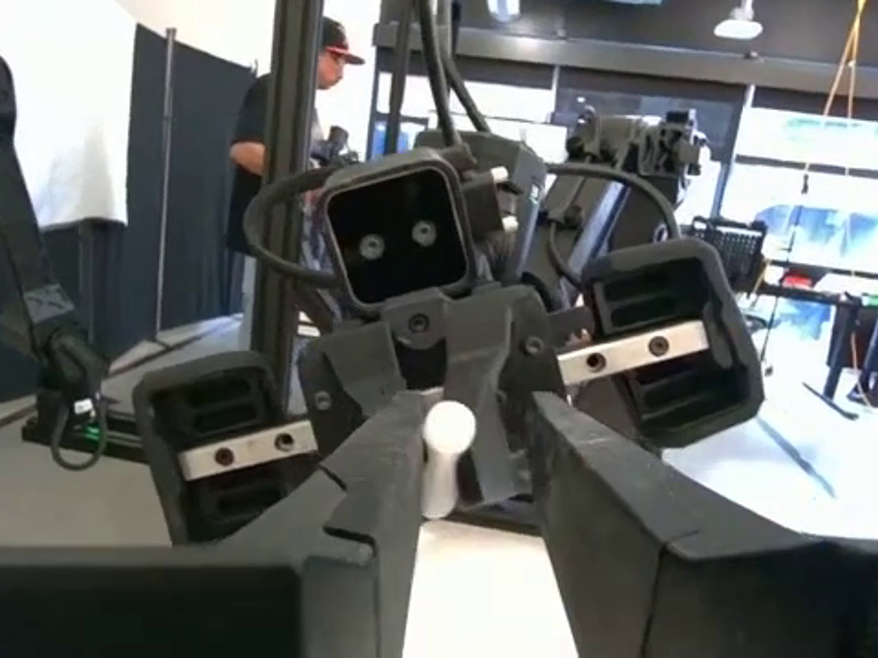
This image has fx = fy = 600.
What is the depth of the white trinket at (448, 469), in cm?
11.2
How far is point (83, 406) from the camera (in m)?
0.657
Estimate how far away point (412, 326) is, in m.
0.181
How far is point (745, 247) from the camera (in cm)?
368.3
